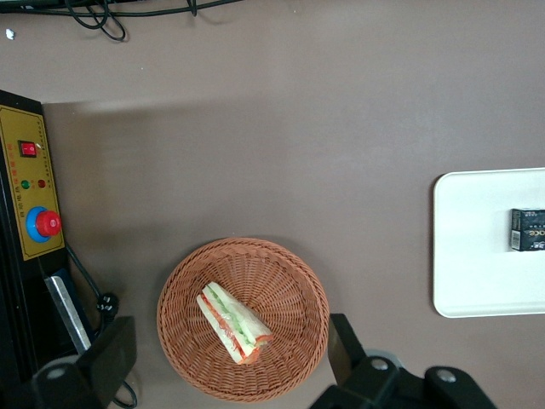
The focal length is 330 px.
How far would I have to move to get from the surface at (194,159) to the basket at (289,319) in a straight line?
about 0.335 m
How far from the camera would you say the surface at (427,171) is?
about 0.581 m
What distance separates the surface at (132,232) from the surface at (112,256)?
about 0.059 m
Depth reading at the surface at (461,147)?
about 0.576 m
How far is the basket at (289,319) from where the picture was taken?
about 0.600 m
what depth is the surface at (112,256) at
about 0.603 m
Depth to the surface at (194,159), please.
about 0.582 m
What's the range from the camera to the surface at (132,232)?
about 0.597 m
